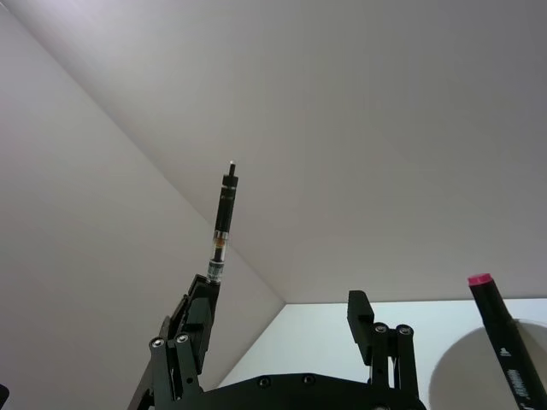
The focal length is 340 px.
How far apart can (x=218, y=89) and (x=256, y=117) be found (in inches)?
2.97

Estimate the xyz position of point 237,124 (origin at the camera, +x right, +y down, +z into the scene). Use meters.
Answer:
(-0.055, -0.128, 0.530)

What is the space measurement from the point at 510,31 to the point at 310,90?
0.196 metres

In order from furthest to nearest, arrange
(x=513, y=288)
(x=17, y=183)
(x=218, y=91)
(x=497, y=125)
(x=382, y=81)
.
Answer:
(x=17, y=183) > (x=218, y=91) > (x=513, y=288) > (x=382, y=81) > (x=497, y=125)

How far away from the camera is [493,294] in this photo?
21.5 cm

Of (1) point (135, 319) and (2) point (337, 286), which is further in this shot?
(1) point (135, 319)

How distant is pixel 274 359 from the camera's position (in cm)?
79.0

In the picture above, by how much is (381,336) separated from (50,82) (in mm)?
1062

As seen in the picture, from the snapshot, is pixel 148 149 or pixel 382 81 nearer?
pixel 382 81

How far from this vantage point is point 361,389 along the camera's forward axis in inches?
4.22

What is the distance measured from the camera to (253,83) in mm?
438

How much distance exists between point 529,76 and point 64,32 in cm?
86.8

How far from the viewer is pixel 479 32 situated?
0.783 ft

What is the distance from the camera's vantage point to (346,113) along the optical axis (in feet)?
1.211

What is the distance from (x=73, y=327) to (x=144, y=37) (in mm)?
638

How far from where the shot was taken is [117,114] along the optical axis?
2.839 ft

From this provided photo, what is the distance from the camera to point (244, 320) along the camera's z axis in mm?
921

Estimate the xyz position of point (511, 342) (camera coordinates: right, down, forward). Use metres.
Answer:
(0.149, 0.086, 0.208)

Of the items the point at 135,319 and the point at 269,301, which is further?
the point at 269,301

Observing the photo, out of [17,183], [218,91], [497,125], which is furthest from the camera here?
[17,183]

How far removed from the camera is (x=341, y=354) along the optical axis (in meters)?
0.595

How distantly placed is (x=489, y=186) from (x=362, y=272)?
1.013 feet

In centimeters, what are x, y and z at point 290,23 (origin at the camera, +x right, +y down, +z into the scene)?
(1.8, -18.3, 33.7)
